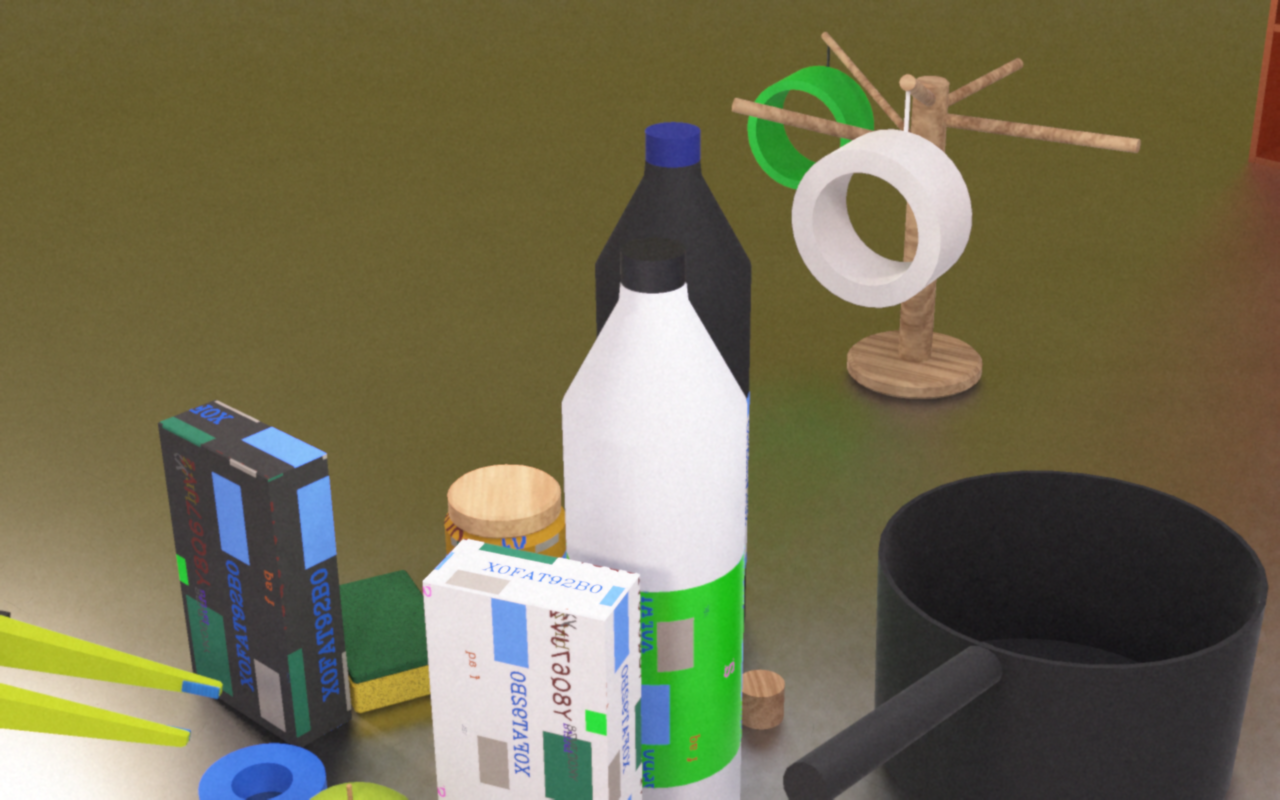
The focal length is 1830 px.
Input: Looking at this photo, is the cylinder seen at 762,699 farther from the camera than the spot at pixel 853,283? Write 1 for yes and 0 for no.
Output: 0
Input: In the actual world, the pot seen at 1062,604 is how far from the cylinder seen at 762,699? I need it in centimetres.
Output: ~19.9 cm
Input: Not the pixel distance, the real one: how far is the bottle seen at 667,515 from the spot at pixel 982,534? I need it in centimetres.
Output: ~28.6 cm
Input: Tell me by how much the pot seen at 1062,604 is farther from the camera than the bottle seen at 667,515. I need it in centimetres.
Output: ~23.7 cm
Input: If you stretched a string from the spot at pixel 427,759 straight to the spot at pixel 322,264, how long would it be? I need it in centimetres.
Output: ~75.3 cm
